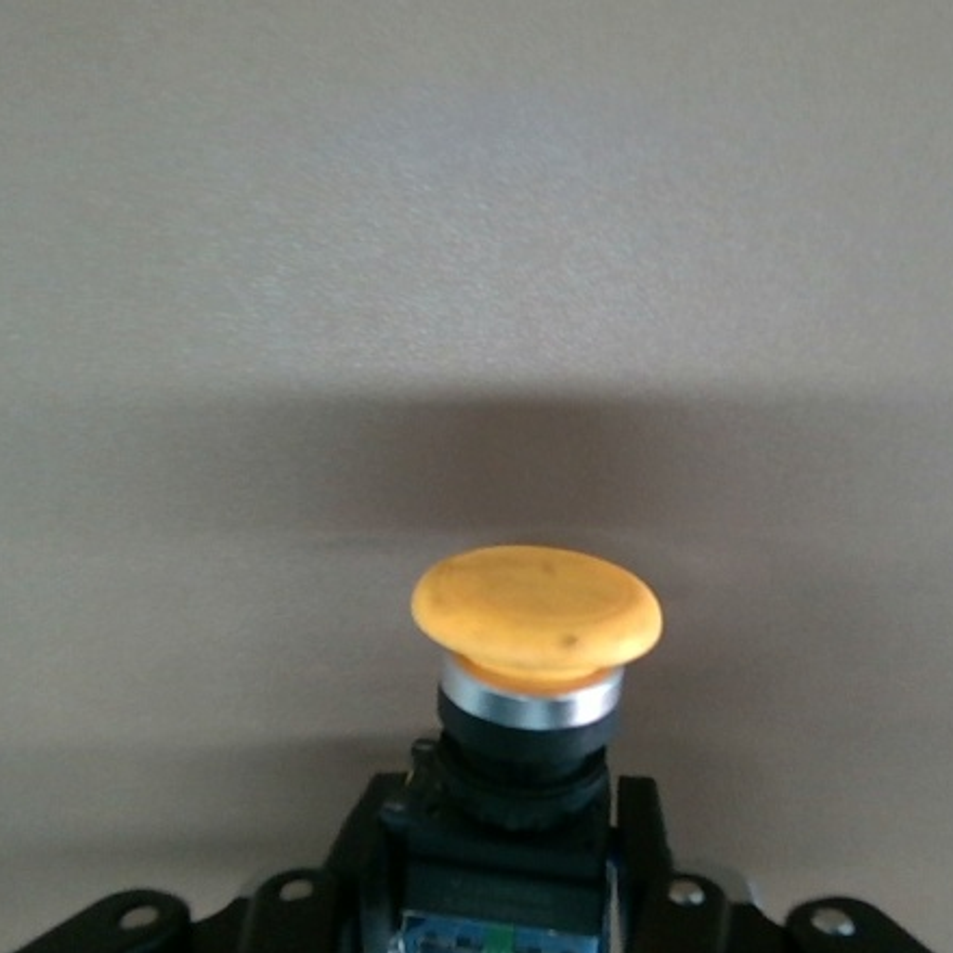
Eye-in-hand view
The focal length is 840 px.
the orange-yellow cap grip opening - 3.8 centimeters
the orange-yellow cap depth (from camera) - 12.8 centimeters
